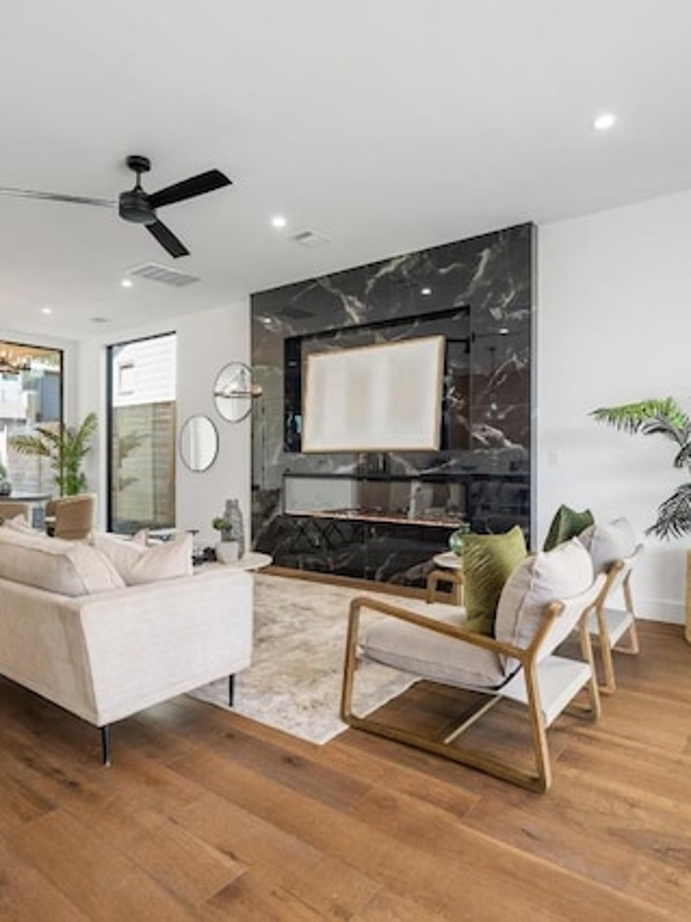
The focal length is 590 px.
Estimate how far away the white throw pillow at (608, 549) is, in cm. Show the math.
Edges: (588, 553), (634, 529)
Real size ≈ 23.3 cm
Apparent size = √((634 − 588)² + (553 − 529)²) = 52 px
Distance from the camera = focal length × real size ÷ apparent size = 590 × 23.3 ÷ 52 = 264.4 cm
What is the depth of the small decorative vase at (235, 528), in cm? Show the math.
Edges: (236, 498), (239, 557)
Real size ≈ 41.5 cm
Apparent size = √((239 − 236)² + (557 − 498)²) = 59 px
Distance from the camera = focal length × real size ÷ apparent size = 590 × 41.5 ÷ 59 = 415.0 cm
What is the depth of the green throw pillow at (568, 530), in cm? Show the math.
Edges: (542, 545), (594, 520)
Real size ≈ 34.6 cm
Apparent size = √((594 − 542)² + (545 − 520)²) = 58 px
Distance from the camera = focal length × real size ÷ apparent size = 590 × 34.6 ÷ 58 = 352.0 cm
